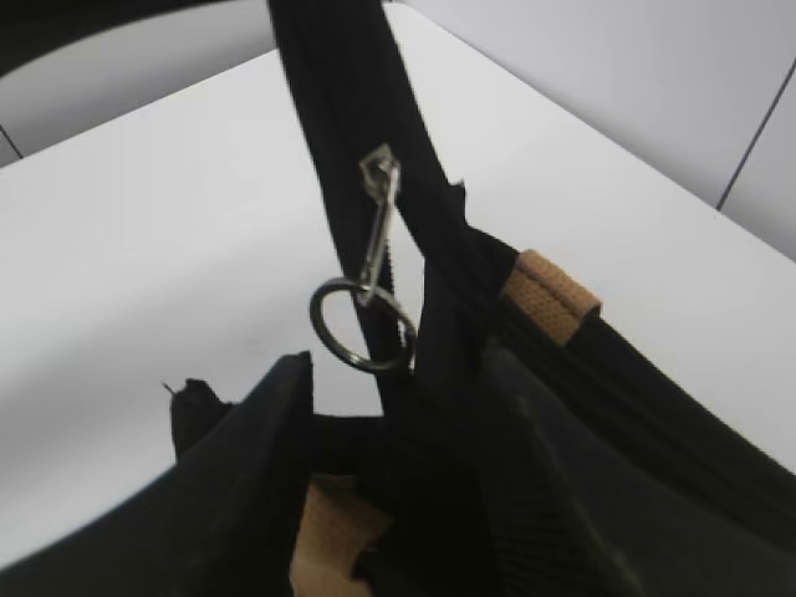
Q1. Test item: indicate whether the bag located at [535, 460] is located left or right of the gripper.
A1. right

